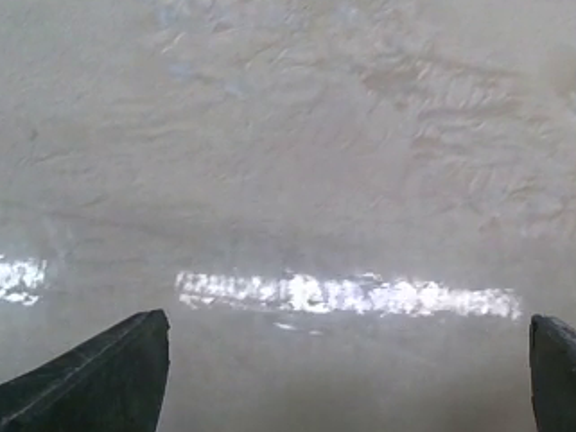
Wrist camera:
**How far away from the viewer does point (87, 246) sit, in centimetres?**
Close to 20.4 centimetres.

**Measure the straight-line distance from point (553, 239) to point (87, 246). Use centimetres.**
I get 15.2 centimetres.

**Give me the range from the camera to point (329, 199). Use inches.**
About 8.8 inches.

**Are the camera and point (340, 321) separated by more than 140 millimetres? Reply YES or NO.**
YES.

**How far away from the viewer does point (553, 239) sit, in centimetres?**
Its depth is about 23.7 centimetres.

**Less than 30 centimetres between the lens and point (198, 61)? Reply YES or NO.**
YES.

